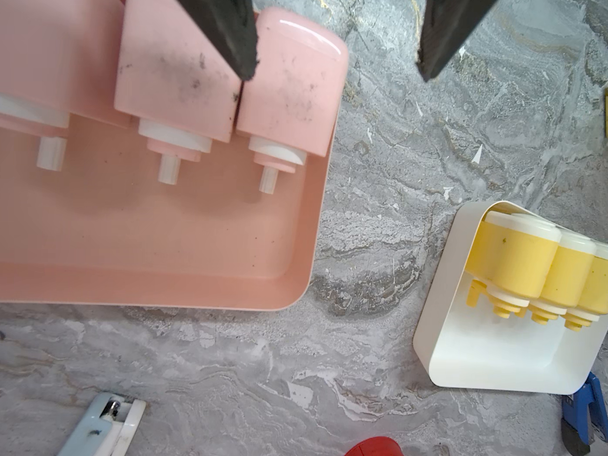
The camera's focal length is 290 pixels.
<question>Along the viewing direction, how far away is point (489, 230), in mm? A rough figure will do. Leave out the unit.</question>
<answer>249</answer>
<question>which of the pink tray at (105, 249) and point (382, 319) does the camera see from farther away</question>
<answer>point (382, 319)</answer>
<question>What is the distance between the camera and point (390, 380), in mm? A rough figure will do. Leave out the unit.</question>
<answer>321</answer>
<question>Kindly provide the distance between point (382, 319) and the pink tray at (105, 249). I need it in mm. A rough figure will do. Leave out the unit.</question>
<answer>249</answer>
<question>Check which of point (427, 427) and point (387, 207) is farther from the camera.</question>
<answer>point (427, 427)</answer>
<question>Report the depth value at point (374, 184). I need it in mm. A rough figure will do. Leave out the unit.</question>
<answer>268</answer>
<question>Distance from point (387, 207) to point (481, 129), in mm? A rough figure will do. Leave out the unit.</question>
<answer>125</answer>
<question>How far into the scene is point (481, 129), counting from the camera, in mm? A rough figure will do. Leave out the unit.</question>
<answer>279</answer>
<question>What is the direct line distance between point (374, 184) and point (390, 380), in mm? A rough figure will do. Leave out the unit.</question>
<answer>209</answer>
